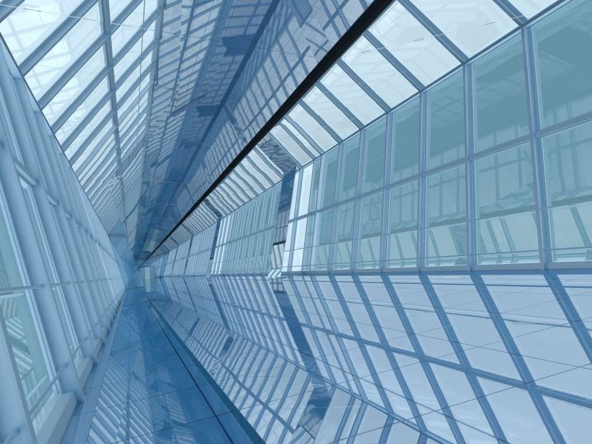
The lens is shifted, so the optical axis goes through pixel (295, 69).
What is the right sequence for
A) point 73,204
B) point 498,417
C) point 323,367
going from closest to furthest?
1. point 498,417
2. point 323,367
3. point 73,204

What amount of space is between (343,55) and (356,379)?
15.8 feet

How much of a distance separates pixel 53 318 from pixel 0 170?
1.40 meters

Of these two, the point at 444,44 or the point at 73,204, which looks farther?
the point at 73,204

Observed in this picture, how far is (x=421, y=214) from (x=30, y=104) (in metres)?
9.06

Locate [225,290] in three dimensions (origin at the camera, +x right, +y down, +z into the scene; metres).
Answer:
(-2.36, 7.42, 16.44)

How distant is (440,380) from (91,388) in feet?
10.7

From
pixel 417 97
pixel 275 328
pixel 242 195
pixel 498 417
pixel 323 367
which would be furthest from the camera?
pixel 242 195

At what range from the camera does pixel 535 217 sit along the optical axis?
136 feet

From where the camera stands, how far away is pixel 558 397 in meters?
2.49

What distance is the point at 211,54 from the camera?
7530 millimetres

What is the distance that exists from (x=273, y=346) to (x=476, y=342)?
7.16 feet

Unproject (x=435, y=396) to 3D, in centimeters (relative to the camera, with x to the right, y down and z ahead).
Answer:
(80, 187, 280)

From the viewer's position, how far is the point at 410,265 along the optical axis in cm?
3492

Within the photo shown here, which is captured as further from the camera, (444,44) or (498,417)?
(444,44)

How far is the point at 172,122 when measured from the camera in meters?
10.8

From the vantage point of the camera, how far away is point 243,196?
2717 centimetres

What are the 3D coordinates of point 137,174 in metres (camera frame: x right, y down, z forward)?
(-5.36, 3.56, 16.54)

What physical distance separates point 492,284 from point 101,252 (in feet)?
51.7

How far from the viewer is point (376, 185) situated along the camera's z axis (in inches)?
1483

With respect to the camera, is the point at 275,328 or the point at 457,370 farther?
the point at 275,328

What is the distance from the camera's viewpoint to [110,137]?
1226 centimetres

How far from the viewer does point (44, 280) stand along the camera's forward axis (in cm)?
428
